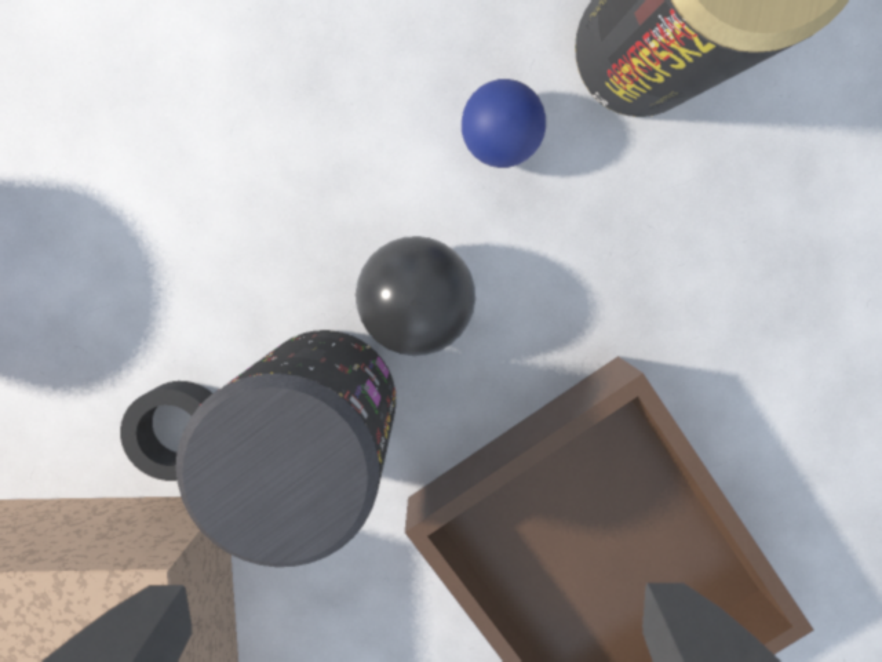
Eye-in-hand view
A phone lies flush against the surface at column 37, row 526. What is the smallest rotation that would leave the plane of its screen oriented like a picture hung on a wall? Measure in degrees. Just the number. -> 0
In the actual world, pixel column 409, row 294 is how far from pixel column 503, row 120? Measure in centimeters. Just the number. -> 8.7
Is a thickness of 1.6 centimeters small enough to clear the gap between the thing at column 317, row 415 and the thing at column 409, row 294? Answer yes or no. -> No
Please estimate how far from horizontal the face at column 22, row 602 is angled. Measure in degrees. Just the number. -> 0
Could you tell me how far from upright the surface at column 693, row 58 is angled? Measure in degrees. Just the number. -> 0
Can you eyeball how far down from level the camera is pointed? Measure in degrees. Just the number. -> 81
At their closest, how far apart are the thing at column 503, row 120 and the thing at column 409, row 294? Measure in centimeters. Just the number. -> 4.2
